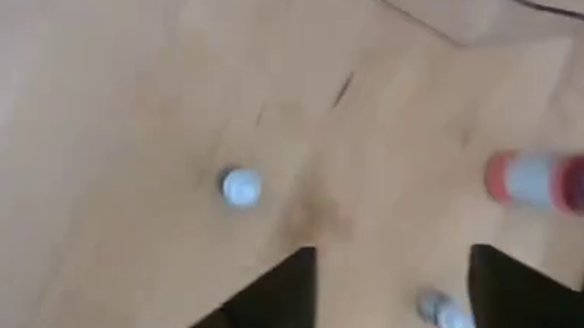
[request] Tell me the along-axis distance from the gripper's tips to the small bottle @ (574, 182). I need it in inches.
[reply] roughly 5.3 in
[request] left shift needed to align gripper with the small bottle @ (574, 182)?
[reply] no
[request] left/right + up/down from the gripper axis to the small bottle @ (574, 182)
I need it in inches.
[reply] right 4.3 in / down 1.2 in
